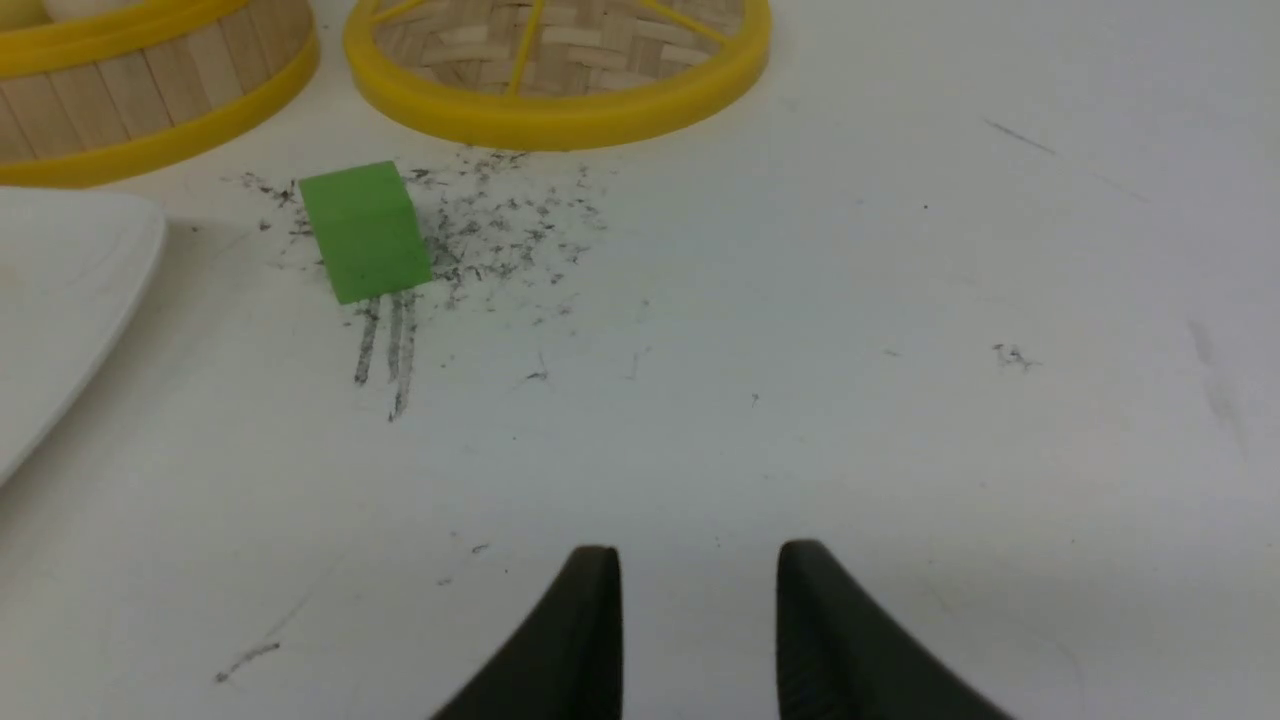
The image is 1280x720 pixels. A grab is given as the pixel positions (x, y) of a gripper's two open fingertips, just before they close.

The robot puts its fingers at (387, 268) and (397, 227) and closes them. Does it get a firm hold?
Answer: No

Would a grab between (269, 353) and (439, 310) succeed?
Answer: No

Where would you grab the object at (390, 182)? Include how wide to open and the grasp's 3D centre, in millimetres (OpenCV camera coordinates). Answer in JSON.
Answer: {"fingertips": [[294, 270], [446, 233]], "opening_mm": 57, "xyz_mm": [-110, -48, 346]}

